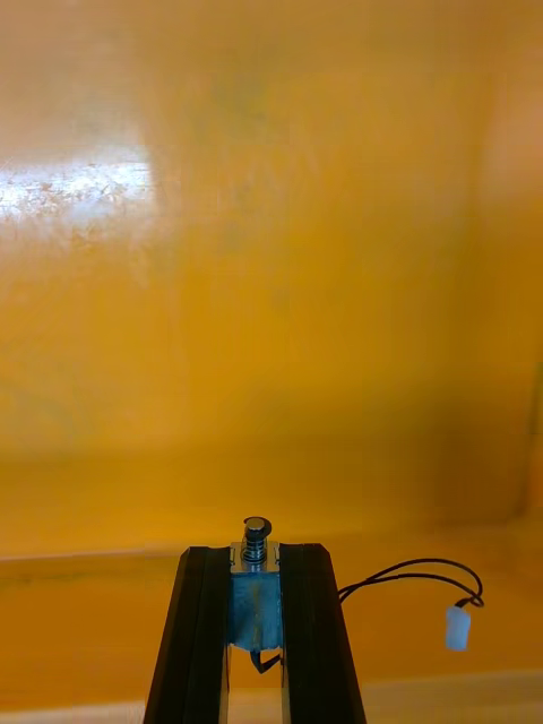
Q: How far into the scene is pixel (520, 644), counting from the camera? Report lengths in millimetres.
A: It's roughly 158 millimetres from the lens.
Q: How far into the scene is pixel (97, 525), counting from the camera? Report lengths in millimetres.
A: It's roughly 198 millimetres from the lens.
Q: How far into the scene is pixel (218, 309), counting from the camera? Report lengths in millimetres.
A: It's roughly 171 millimetres from the lens.
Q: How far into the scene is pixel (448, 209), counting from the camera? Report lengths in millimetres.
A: It's roughly 164 millimetres from the lens.
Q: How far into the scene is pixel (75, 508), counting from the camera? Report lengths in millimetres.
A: It's roughly 195 millimetres from the lens.
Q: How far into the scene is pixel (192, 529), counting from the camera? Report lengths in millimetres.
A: It's roughly 201 millimetres from the lens.
